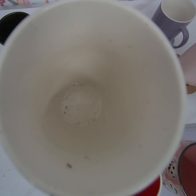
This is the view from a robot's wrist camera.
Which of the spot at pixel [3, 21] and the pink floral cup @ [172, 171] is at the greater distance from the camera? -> The spot at pixel [3, 21]
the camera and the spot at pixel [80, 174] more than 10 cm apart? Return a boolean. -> False
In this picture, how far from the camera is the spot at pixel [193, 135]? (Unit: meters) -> Roughly 0.314 m
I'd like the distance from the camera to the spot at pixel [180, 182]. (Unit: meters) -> Roughly 0.170 m
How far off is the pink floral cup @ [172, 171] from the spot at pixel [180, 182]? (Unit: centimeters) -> Roughly 1.3 cm
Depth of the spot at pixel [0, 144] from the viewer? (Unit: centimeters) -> Roughly 24.8 cm
